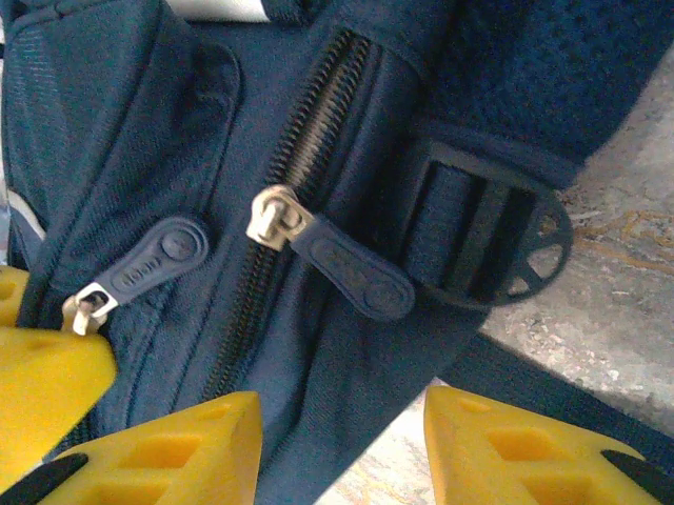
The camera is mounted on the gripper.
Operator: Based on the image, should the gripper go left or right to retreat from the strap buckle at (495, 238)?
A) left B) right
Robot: A)
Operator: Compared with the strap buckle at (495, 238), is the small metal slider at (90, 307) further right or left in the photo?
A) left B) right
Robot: A)
